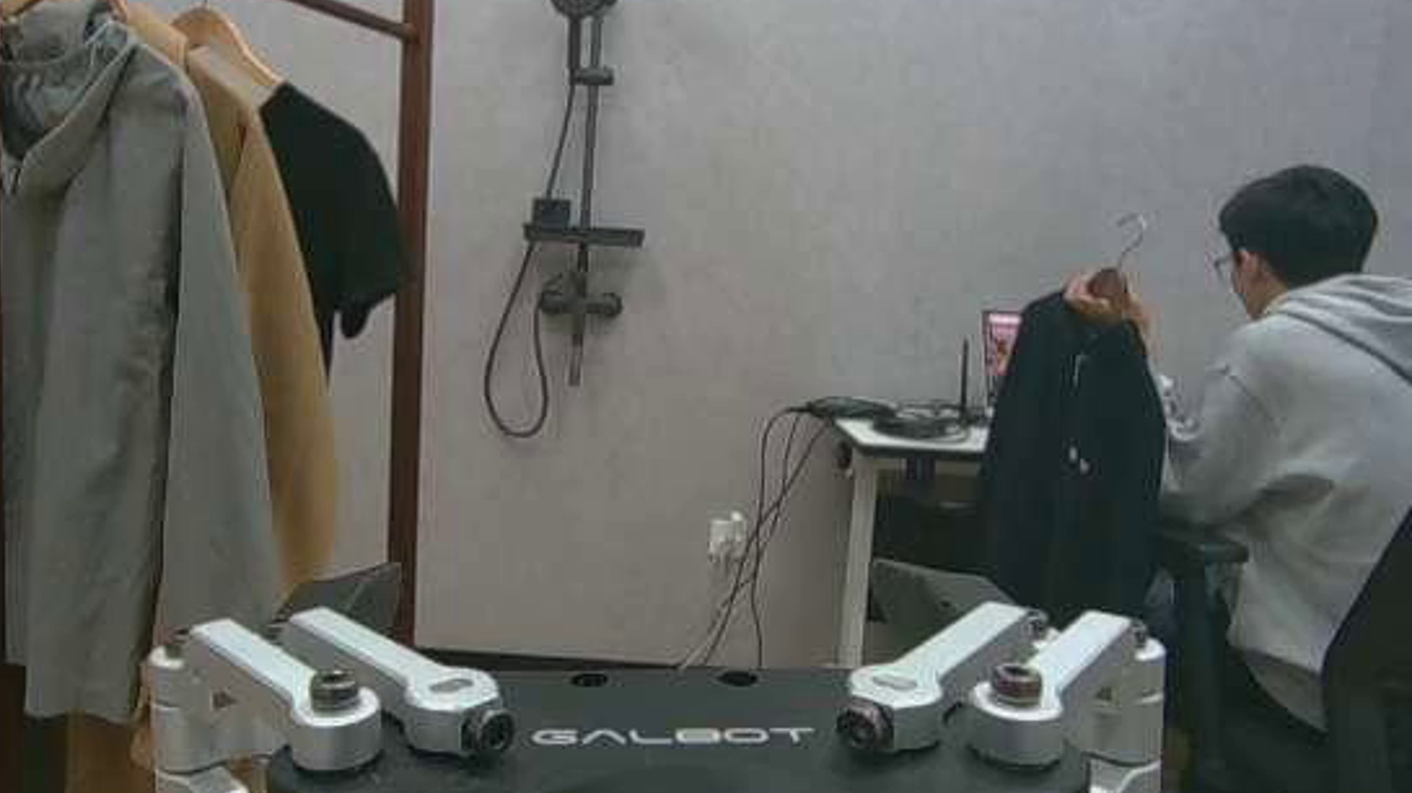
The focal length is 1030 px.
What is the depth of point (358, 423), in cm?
249.4
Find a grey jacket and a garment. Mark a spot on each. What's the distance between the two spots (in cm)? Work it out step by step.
Grey jacket: at (136, 444), depth ≈ 93.1 cm
Garment: at (1294, 457), depth ≈ 141.2 cm
Offset in the image plane ≈ 139.8 cm
Depth offset = 141.2 - 93.1 = 48.1 cm
Total distance = √(offset in the image plane² + depth offset²) = √(139.8² + 48.1²) = 147.8 cm
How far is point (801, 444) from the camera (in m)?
2.460
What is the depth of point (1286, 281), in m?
1.546
